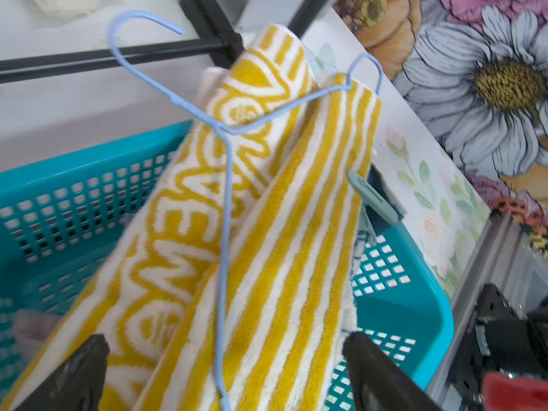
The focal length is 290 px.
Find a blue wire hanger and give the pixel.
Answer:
(226, 205)

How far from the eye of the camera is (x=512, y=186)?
66.1 cm

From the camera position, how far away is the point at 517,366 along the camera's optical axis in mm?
437

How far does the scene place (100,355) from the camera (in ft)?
0.284

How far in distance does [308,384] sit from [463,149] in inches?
26.57

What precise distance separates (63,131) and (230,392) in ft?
0.917

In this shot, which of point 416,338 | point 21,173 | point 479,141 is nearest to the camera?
point 21,173

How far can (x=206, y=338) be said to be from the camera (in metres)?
0.146

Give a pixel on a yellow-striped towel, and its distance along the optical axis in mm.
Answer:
(296, 250), 185 mm

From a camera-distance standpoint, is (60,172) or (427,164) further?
(427,164)

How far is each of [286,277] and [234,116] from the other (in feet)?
0.378

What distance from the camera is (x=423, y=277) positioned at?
31.1 cm

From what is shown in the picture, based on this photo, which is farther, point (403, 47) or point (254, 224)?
point (403, 47)

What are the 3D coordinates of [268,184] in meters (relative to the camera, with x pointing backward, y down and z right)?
(-0.208, -0.014, -0.006)

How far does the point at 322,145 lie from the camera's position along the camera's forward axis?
22.6cm

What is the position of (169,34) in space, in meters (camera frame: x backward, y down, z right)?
(-0.387, -0.231, -0.151)

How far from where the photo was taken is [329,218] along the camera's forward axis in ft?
0.684

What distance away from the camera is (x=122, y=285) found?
15.7 cm

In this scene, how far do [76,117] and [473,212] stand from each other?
0.681 m
